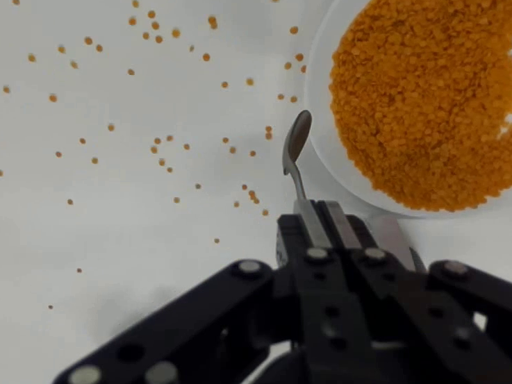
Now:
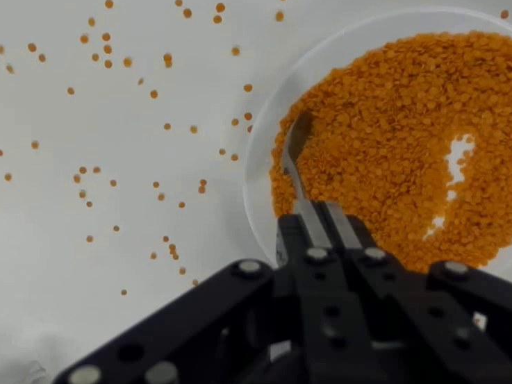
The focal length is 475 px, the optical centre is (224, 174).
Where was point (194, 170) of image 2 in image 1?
[258, 119]
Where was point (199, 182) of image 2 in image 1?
[265, 129]
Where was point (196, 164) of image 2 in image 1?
[258, 114]
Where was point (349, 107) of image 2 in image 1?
[399, 25]
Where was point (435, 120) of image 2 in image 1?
[492, 18]
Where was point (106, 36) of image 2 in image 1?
[151, 13]
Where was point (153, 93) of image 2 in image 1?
[205, 56]
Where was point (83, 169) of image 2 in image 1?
[157, 140]
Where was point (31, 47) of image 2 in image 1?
[87, 41]
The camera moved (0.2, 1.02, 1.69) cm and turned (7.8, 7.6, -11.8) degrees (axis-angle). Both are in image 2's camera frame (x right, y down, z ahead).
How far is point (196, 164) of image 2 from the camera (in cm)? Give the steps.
In image 1: (258, 114)
Lens distortion: small
Corrected for the turn = (258, 114) rotated by (-7.8, -7.6, 11.8) degrees = (200, 180)
Shift in y = 180 − 164 = 16 px
Pixels from centre = 180 − 174 = 6 px
Depth = (focal length × move down − pixels from centre × move ahead) ÷ shift = (475 × 1.02 − 6 × 1.69) ÷ 16 = (484.5 − 10.14) ÷ 16 = 474.36 ÷ 16 = 29.6 cm
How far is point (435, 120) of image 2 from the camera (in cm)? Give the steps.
In image 1: (492, 18)
Lens distortion: small
Corrected for the turn = (492, 18) rotated by (-7.8, -7.6, 11.8) degrees = (426, 140)
Shift in y = 140 − 120 = 20 px
Pixels from centre = 140 − 174 = -34 px
Depth = (focal length × move down − pixels from centre × move ahead) ÷ shift = (475 × 1.02 − (-34) × 1.69) ÷ 20 = (484.5 − (-57.46)) ÷ 20 = 541.96 ÷ 20 = 27.1 cm
